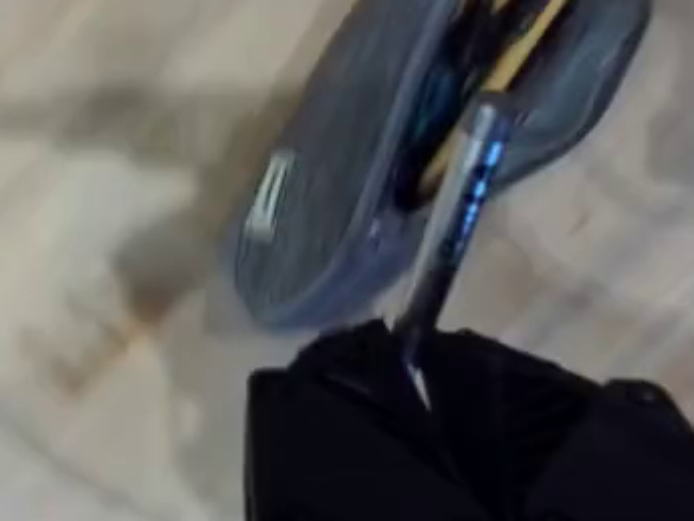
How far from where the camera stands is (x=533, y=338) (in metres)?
0.436

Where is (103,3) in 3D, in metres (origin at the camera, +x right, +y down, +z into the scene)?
(-0.123, -0.130, 0.363)

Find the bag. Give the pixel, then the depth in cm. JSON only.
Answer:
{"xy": [360, 178], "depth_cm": 30.5}

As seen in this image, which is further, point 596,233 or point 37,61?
point 596,233

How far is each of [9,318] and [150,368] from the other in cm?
7.8

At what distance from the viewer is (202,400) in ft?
1.280

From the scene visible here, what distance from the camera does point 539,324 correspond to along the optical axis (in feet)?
1.431

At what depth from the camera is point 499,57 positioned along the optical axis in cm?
37.3

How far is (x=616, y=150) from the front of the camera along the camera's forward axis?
1.445 feet

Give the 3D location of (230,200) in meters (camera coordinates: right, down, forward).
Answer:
(-0.062, -0.032, 0.387)

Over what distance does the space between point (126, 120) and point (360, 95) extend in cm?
13.2

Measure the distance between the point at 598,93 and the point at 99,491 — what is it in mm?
311

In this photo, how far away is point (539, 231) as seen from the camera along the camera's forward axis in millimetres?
432

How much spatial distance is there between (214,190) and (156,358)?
0.095m

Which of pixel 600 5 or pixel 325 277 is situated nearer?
pixel 325 277

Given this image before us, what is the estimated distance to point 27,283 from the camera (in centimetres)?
36.2

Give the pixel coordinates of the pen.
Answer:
(456, 219)

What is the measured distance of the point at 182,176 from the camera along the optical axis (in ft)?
1.245

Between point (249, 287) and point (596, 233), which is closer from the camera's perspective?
point (249, 287)
